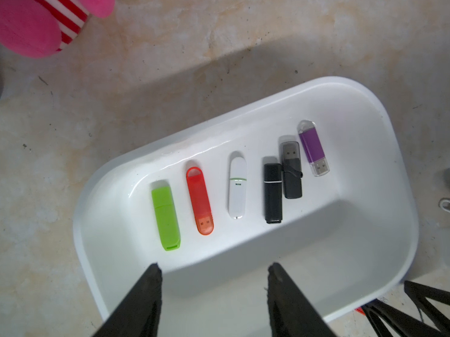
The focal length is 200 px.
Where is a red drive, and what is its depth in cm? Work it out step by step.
Position in the image: (196, 183)
Endpoints: (192, 167), (207, 234)
Span in pixels = sqrt((207 - 192)^2 + (234 - 167)^2) = 69 px
Actual span ≈ 6.4 cm
Depth = focal length * actual span / span in pixels = 200 * 6.4 / 69 = 18.6 cm
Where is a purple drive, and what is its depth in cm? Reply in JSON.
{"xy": [307, 129], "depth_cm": 20.9}
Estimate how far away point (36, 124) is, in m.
0.195
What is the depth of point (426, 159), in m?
0.226
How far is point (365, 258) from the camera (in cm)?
17.4
